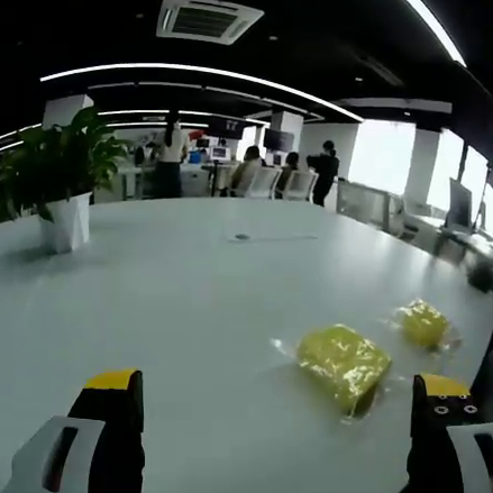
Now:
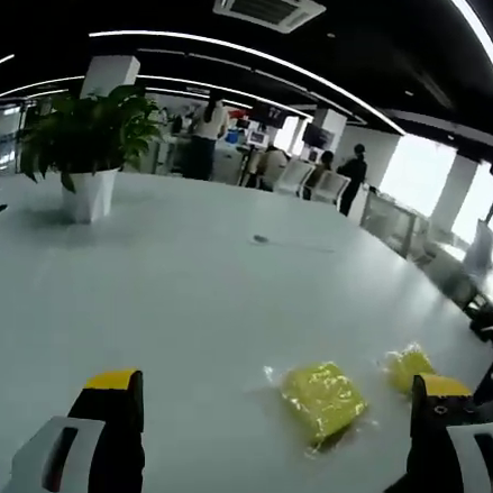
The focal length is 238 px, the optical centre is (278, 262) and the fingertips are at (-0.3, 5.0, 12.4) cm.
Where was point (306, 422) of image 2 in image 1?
[331, 387]
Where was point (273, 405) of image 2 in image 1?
[292, 379]
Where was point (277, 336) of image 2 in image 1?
[279, 314]
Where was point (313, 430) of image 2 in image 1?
[343, 392]
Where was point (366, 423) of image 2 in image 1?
[393, 381]
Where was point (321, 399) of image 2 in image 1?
[342, 361]
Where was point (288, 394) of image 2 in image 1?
[305, 363]
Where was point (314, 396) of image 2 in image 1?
[333, 360]
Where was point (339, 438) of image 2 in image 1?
[371, 401]
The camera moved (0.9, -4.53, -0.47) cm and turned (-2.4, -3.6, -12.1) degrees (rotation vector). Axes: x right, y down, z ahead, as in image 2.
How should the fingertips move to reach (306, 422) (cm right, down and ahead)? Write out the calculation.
Match in image 1: (331, 387)
Lens distortion: too large to triangulate
Depth by eye ~ 20.7 cm
Right of the camera ~ 2.9 cm
Down from the camera ~ 16.7 cm
From the fingertips = (right, down, depth) - fingertips = (2.9, 16.7, 20.7) - (-0.3, 5.0, 12.4) = (3.2, 11.7, 8.3) cm
Between the fingers? no
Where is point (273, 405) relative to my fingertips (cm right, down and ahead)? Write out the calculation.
Match in image 1: (292, 379)
Lens distortion: too large to triangulate
Depth by eye ~ 24.0 cm
Right of the camera ~ -0.6 cm
Down from the camera ~ 16.5 cm
From the fingertips = (right, down, depth) - fingertips = (-0.6, 16.5, 24.0) - (-0.3, 5.0, 12.4) = (-0.3, 11.5, 11.6) cm
Between the fingers? no
